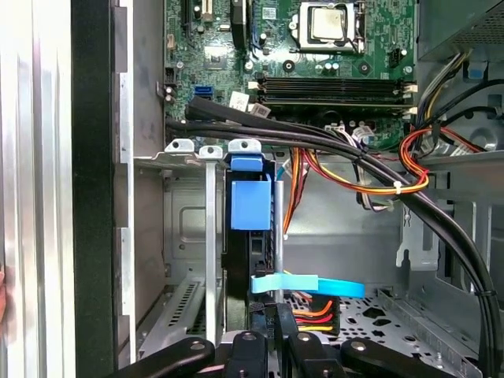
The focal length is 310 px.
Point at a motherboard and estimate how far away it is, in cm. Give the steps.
Position in the image: (326, 64)
Opposite edges: (165, 74), (414, 74)
Apparent span = 414 - 165 = 249 px
Real span: about 24.3 cm
Depth = focal length * real span / apparent span = 310 * 24.3 / 249 = 30.3 cm
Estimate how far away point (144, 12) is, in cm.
24.3
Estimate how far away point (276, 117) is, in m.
0.30
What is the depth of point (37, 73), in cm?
31.3
